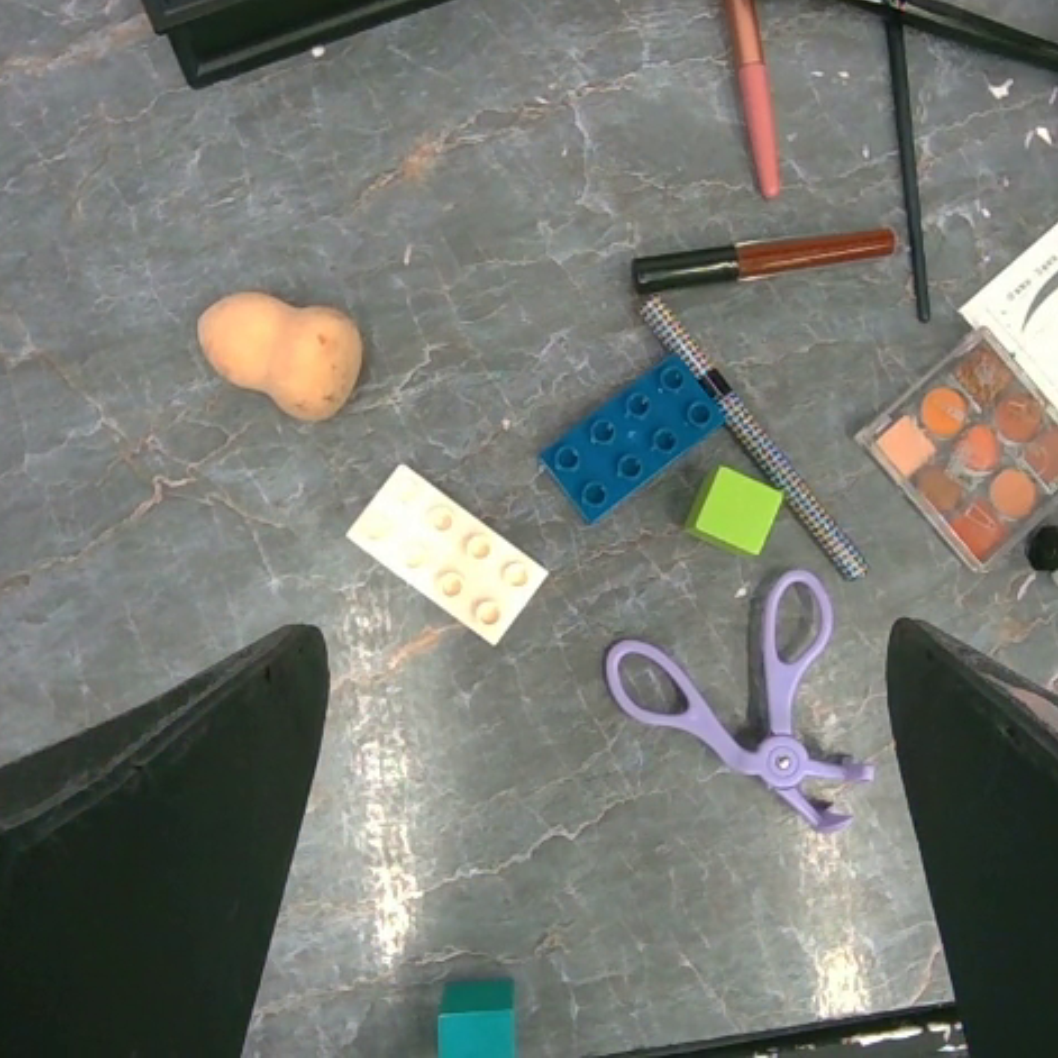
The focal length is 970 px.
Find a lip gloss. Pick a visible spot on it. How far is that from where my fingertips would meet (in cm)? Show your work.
Where the fingertips would meet: pixel (602, 643), depth ≈ 14.9 cm
Lip gloss: pixel (735, 261), depth ≈ 35.8 cm
Forward = object depth - fingertip depth = 35.8 - 14.9 = 20.9 cm
Right of the fingertips ≈ 4.6 cm
Down from the fingertips ≈ -11.4 cm
Total distance = √(forward² + right² + down²) = √(20.9² + 4.6² + (-11.4)²) = 24.2 cm
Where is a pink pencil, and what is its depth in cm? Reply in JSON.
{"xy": [749, 48], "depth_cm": 36.7}
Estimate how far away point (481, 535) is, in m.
0.334
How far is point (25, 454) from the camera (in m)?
0.338
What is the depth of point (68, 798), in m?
0.081
